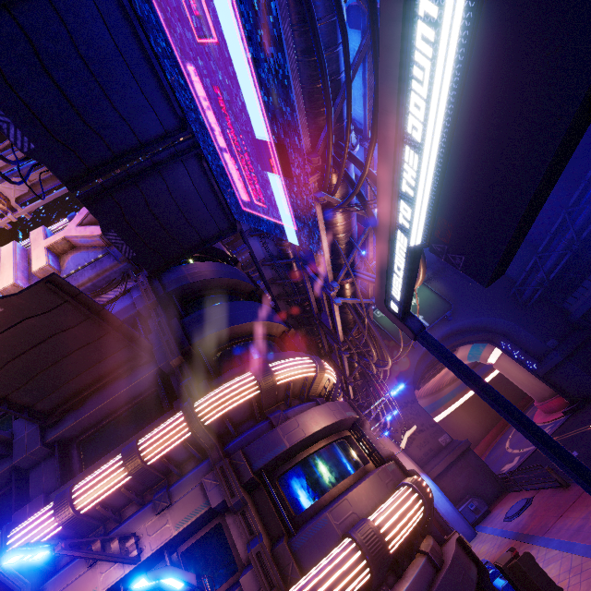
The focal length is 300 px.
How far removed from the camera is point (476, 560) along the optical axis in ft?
26.1

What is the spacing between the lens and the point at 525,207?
2291 millimetres

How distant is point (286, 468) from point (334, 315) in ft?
21.2

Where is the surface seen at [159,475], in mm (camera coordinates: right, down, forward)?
(-3666, 4834, 7953)

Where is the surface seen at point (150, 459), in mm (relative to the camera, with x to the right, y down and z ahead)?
(-3788, 4297, 7746)

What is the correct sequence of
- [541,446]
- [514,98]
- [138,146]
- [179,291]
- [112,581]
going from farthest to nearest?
[179,291], [138,146], [112,581], [541,446], [514,98]

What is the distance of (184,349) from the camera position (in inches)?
400

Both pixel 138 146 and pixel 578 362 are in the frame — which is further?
pixel 578 362

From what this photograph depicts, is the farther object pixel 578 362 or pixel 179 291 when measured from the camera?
pixel 578 362

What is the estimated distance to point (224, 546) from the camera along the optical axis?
751cm

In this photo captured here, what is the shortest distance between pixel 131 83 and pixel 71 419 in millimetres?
10439

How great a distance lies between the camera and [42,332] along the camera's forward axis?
8094 mm

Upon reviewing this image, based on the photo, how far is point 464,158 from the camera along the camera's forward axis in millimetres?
2482

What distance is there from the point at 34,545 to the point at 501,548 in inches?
772

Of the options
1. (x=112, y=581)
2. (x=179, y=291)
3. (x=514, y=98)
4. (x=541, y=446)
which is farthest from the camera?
(x=179, y=291)

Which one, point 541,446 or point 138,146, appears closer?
point 541,446

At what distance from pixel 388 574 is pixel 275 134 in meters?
10.5

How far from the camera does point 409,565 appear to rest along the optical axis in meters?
7.05

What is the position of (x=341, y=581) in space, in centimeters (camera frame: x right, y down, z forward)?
(89, 558, 577)

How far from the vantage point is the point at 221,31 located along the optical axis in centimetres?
586

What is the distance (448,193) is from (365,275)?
24.7 ft

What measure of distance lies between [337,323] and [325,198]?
273 inches

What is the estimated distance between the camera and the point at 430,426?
86.8 feet
